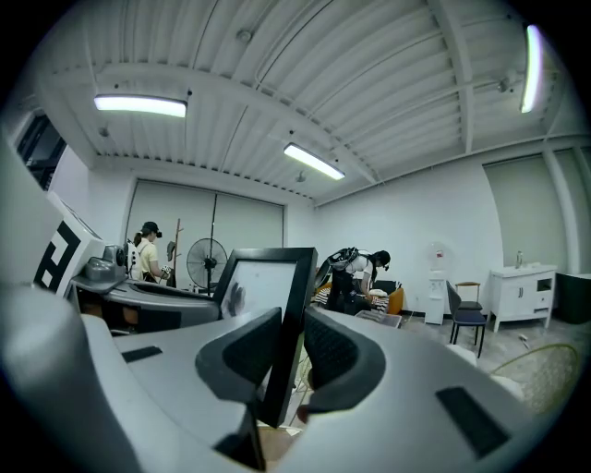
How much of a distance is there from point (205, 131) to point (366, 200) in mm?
3184

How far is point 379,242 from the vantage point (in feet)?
8.39

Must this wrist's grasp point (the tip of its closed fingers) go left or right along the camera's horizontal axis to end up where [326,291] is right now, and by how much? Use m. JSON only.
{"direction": "right", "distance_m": 0.667}

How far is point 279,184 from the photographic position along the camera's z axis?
307.8cm

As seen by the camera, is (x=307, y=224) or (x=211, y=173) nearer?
(x=211, y=173)

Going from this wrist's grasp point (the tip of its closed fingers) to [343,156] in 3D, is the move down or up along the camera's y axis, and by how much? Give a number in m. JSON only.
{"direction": "up", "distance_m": 1.331}

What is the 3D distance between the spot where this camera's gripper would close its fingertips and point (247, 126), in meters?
2.14

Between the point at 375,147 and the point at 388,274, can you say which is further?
the point at 388,274

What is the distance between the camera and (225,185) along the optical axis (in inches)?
98.90

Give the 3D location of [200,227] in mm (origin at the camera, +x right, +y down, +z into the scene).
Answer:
(-1825, -241, 2395)

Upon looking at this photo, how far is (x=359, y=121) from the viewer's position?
1368mm

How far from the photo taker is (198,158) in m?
1.94

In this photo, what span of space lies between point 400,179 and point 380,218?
87.0 centimetres

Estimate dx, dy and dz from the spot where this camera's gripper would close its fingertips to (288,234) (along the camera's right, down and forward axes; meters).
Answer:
(-0.155, -0.195, 3.231)

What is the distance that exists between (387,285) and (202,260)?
3.17 m

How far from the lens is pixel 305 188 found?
3.32 metres

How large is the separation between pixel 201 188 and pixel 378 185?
3.63 meters

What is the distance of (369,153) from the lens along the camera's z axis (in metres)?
1.95

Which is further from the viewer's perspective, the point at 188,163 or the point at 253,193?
the point at 253,193

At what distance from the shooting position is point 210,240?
1.88 m

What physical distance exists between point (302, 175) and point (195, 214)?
2.14 meters

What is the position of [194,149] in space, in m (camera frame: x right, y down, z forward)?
(-1.616, -1.459, 1.714)

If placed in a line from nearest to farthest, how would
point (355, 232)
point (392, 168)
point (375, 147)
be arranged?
point (375, 147), point (392, 168), point (355, 232)

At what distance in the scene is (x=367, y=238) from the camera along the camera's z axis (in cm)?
276.9

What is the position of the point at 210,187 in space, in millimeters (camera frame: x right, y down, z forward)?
(-1660, -1017, 2383)

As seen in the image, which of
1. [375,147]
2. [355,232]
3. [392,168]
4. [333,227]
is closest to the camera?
[375,147]

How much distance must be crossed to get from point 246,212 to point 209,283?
5.514 ft
